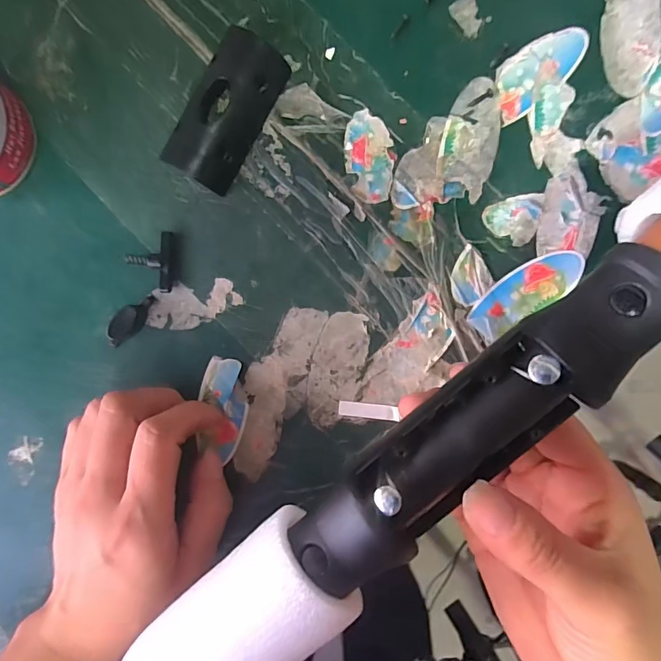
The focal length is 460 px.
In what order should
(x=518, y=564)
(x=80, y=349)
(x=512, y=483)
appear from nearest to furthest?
(x=518, y=564) < (x=512, y=483) < (x=80, y=349)

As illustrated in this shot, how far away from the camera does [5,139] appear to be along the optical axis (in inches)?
9.37

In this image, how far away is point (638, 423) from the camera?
0.899 meters

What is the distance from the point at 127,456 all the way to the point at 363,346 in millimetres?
128

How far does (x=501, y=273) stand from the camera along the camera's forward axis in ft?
0.781

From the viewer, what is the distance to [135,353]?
259 millimetres

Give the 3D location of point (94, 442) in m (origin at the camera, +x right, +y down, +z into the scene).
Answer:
(-0.113, 0.053, 0.218)

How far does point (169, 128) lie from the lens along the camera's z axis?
24.8 cm

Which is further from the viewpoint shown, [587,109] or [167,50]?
[167,50]

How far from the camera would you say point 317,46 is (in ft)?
0.801

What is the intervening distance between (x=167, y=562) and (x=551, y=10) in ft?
1.091

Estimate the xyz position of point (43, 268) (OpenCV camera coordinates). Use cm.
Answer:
(-16.8, -3.6, 26.5)

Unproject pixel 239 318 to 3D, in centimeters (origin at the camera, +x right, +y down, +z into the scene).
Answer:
(-5.0, -0.6, 25.2)

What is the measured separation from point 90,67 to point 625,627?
0.352 meters

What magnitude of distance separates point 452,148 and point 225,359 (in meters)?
0.166

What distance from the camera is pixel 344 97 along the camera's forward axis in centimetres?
24.3

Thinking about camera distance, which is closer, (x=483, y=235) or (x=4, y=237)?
(x=483, y=235)

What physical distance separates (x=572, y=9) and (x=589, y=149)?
72 millimetres

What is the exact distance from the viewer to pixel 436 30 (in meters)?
0.238

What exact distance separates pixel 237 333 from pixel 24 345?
12.6cm

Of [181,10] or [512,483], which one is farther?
[181,10]

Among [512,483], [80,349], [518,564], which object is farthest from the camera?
[80,349]

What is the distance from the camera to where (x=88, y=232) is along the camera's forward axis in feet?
0.849
